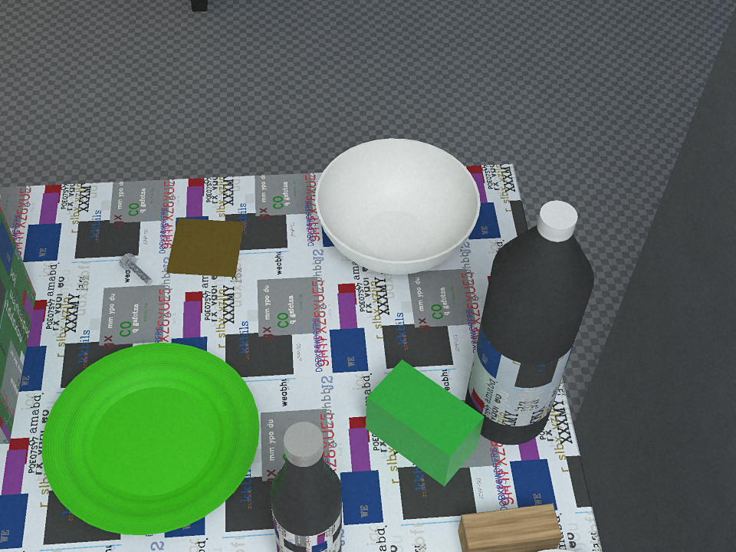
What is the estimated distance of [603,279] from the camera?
216.9cm

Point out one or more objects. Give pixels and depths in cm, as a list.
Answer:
- block [423, 422]: 97.9 cm
- plate [150, 438]: 102.8 cm

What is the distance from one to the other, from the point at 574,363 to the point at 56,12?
5.280 ft

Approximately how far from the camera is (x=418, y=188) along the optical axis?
3.994 ft

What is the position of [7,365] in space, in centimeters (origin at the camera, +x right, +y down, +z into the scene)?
(-36.2, 9.0, 102.4)

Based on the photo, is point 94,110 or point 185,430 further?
point 94,110

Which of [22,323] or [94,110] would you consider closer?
[22,323]

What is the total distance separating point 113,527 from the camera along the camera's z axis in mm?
957

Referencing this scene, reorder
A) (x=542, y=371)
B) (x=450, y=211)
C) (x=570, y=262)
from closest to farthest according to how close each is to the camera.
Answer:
(x=570, y=262) → (x=542, y=371) → (x=450, y=211)

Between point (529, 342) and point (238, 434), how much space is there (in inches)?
12.61

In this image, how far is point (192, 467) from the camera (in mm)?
1011

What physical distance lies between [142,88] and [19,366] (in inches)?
60.32

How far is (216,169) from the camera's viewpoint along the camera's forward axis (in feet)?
7.642

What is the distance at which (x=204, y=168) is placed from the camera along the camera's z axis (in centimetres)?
233.1

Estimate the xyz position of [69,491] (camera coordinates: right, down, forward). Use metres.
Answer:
(-0.287, 0.207, 0.980)

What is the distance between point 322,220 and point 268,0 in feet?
5.656

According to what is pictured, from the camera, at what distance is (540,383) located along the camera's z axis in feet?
3.098

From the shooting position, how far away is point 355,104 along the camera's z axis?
246.8 cm
